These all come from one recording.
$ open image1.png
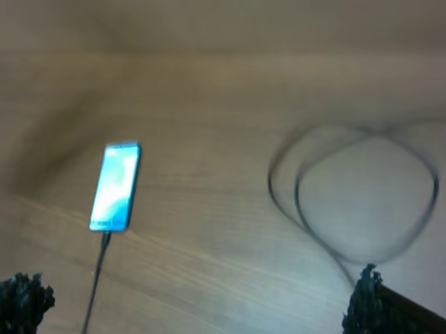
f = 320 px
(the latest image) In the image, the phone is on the left.
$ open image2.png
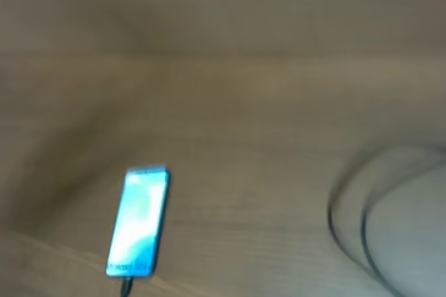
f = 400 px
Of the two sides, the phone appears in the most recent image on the left.
